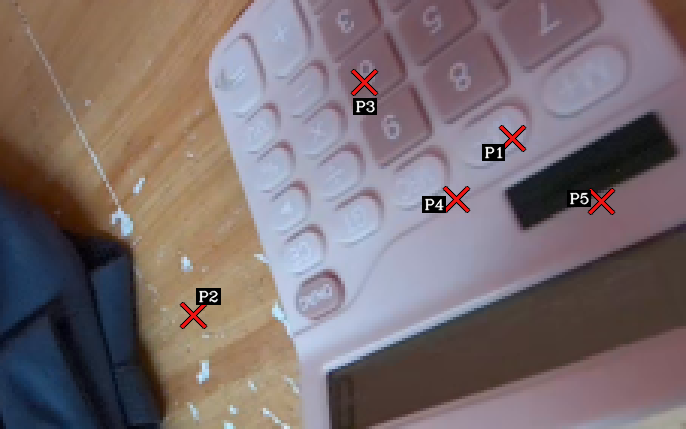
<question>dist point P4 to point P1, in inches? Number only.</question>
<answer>0.8</answer>
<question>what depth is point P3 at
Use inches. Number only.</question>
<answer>6.8</answer>
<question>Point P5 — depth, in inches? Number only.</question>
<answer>5.3</answer>
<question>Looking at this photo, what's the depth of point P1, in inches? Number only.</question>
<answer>5.8</answer>
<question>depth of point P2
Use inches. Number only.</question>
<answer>9.6</answer>
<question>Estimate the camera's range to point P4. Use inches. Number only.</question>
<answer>6.1</answer>
